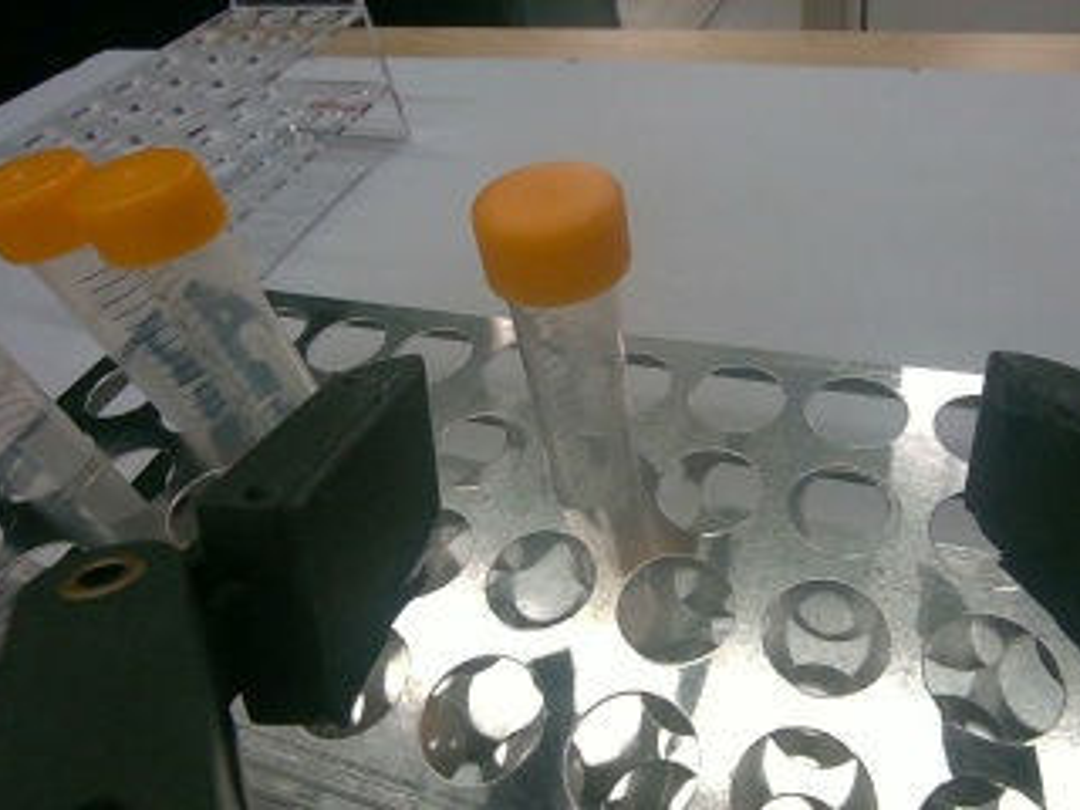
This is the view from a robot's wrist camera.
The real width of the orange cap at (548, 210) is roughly 2 cm.
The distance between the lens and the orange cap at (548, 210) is 10 cm.
